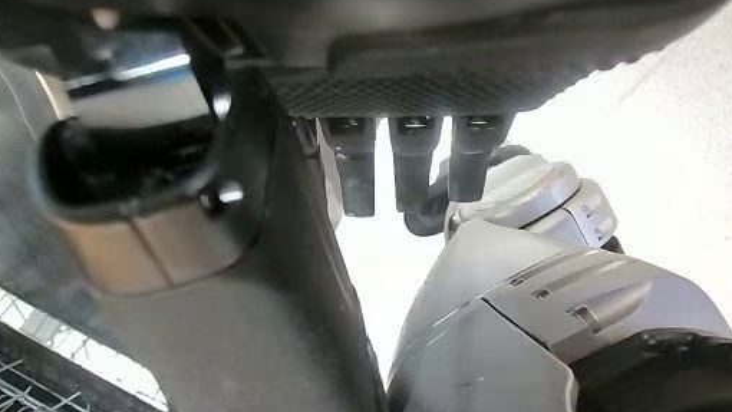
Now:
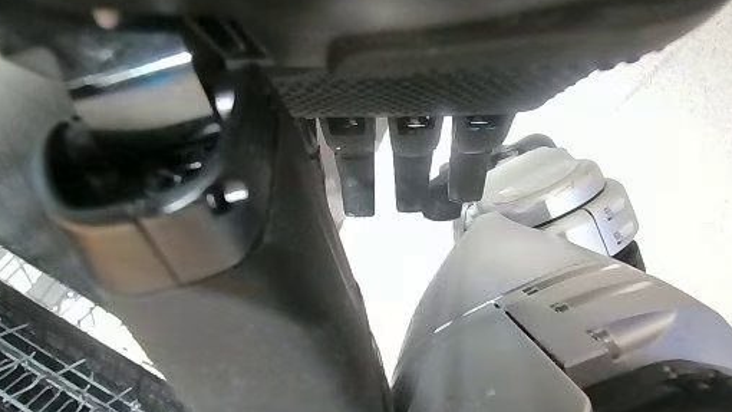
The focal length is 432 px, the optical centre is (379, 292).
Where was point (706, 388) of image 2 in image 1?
on the gripper
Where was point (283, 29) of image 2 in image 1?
on the gripper
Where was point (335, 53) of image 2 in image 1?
on the gripper
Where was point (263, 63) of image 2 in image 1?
on the gripper
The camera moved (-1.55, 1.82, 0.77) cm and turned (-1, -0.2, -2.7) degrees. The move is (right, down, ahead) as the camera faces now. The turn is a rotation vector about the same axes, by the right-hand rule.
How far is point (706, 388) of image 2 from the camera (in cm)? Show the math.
Same point in image 1: it moves with the camera, so can't triangulate
Depth: about 7.1 cm
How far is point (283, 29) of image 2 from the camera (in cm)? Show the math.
Same point in image 1: it moves with the camera, so can't triangulate
Depth: about 5.4 cm
